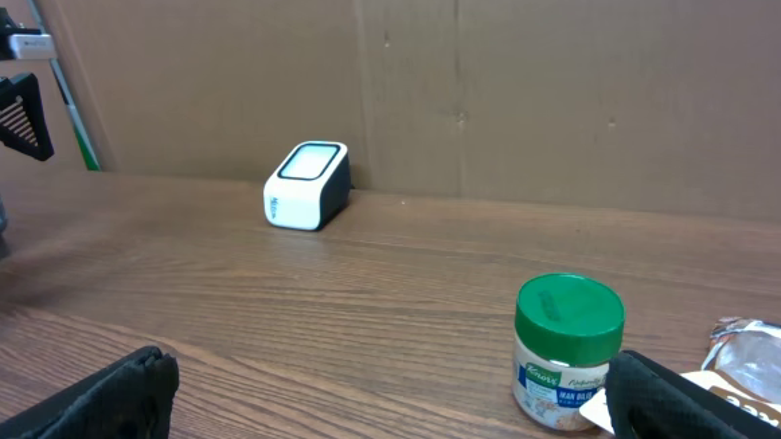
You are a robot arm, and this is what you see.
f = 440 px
<question>Would a student be correct in claiming the camera is closer to the jar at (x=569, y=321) than to the white barcode scanner?</question>
<answer>yes</answer>
<question>If the white barcode scanner were spun around to face directly toward the jar, which side of the picture would it be facing, right or left?</question>
<answer>right</answer>
<question>If the image were rotated by two quarter turns, would the jar sit on the right or left?</question>
<answer>left</answer>
<question>Advising a photographer using on-camera flash on two matching objects: which risks being overexposed, the white barcode scanner or the jar?</question>
<answer>the jar</answer>
